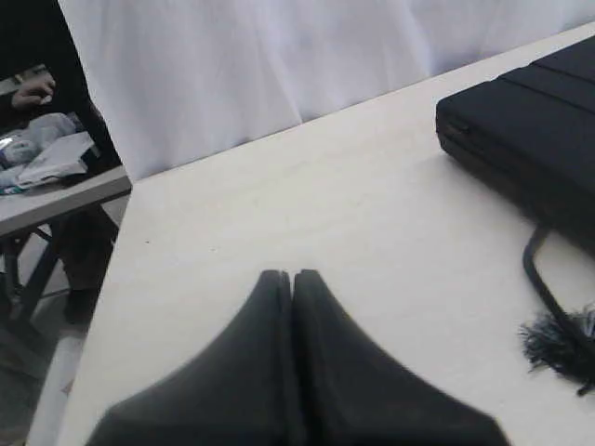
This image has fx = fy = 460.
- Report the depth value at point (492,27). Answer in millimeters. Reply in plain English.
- Looks like 649 mm.
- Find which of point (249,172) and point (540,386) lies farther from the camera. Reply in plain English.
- Point (249,172) is further away.
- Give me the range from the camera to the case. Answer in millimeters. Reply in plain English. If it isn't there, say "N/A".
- It's 366 mm away.
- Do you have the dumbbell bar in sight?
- no
